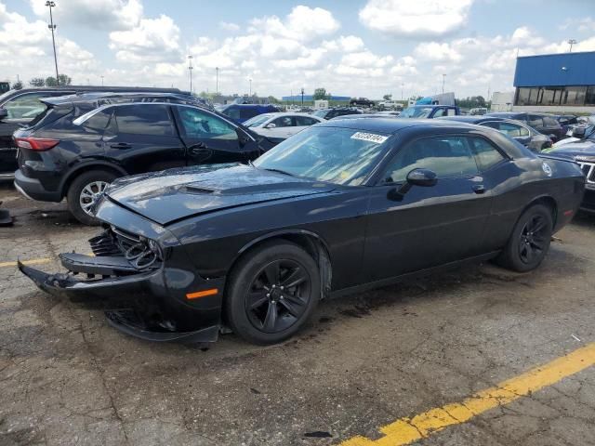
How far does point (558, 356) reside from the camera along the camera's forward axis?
353cm

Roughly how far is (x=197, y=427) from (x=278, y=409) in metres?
0.46

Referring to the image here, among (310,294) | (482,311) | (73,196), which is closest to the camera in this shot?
(310,294)

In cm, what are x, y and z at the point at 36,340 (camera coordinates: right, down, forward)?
(-183, 83, 347)

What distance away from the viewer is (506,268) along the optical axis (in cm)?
519

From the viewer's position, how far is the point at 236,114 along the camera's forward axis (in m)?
23.0

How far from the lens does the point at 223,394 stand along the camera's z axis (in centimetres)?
292

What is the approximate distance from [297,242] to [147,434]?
159cm

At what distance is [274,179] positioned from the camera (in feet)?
12.8

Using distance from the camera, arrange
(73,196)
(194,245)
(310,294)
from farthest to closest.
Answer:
(73,196) > (310,294) > (194,245)

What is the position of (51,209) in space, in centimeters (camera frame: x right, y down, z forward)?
(-384, -21, 771)

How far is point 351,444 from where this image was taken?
253cm

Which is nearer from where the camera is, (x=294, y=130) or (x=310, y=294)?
(x=310, y=294)

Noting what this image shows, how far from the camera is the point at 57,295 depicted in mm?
3191

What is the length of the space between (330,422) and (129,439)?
105 cm

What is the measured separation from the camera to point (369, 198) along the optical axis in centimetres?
376

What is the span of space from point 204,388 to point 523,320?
2.72 metres

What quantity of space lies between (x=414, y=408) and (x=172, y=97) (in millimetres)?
8375

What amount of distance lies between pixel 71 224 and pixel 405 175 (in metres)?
4.92

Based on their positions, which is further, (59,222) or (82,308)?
(59,222)

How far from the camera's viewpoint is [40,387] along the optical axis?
2912 mm

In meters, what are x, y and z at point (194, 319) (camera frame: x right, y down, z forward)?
(-0.65, 0.61, 3.14)
